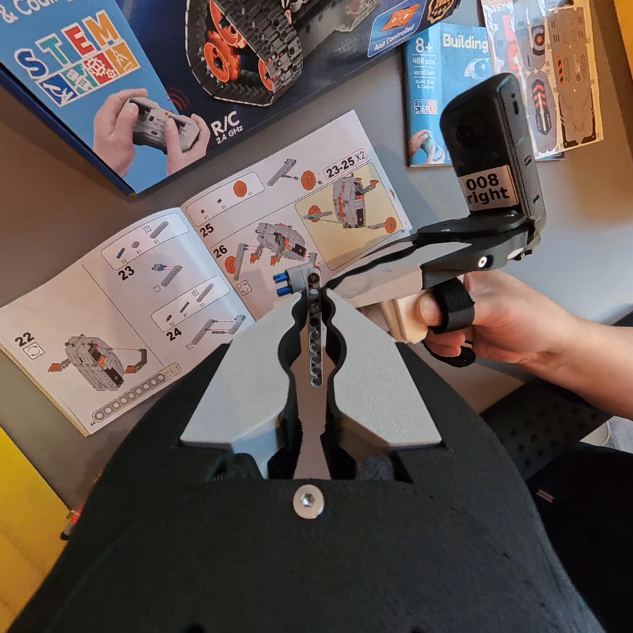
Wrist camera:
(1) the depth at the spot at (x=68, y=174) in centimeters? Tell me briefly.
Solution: Roughly 21.4cm.
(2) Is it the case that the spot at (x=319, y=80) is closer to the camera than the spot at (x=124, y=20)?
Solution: No.
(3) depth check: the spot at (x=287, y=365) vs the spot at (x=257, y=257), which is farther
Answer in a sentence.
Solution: That's the spot at (x=257, y=257).
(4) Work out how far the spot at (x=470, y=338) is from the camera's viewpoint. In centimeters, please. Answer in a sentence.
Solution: The depth is 22.6cm.
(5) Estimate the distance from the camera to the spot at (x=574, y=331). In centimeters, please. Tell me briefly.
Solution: Somewhere near 19.9cm.
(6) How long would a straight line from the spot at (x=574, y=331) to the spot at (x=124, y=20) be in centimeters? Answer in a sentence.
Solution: The distance is about 33.4cm.
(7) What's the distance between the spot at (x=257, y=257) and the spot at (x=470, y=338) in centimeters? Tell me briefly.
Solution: Just about 19.8cm.
